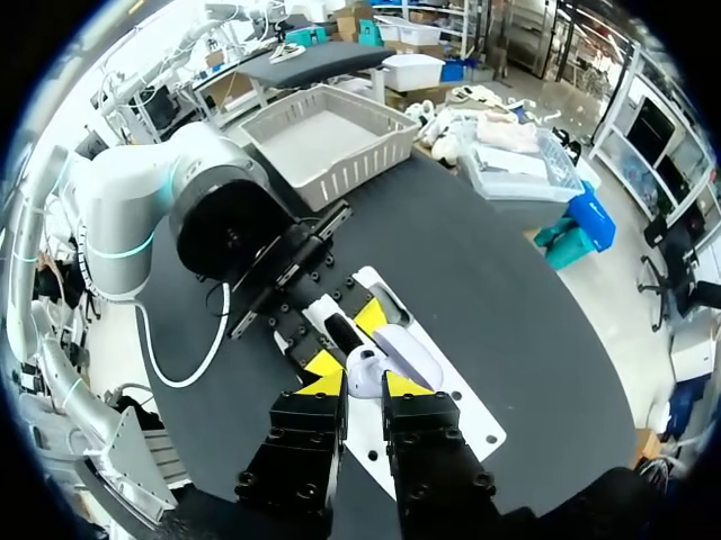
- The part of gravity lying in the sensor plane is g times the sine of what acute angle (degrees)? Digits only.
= 26
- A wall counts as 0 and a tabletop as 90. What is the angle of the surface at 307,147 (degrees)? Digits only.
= 89
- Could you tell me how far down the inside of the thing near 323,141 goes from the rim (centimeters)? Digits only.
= 8.0
